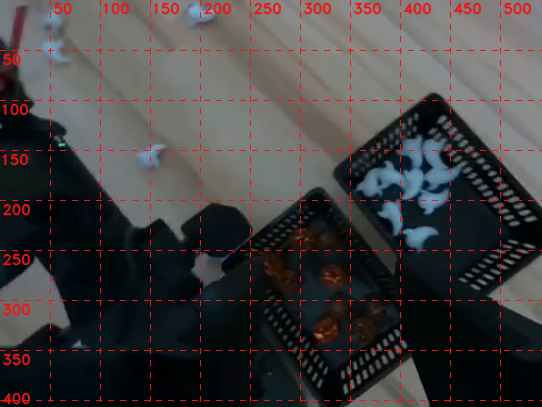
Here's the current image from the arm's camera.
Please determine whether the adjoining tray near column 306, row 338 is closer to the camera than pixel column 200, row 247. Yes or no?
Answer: no
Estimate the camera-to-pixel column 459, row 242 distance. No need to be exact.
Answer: ~0.33 m
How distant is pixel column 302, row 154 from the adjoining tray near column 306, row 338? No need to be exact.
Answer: ~0.18 m
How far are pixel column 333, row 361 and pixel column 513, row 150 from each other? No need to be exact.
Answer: ~0.26 m
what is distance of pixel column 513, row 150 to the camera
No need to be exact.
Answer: ~0.33 m
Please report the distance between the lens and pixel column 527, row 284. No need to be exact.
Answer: ~0.31 m
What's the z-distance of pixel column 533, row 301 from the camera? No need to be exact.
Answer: ~0.31 m
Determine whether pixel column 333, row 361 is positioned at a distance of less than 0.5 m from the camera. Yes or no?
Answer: yes
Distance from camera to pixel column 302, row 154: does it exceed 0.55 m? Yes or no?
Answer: no
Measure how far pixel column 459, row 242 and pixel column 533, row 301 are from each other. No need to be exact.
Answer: ~0.08 m
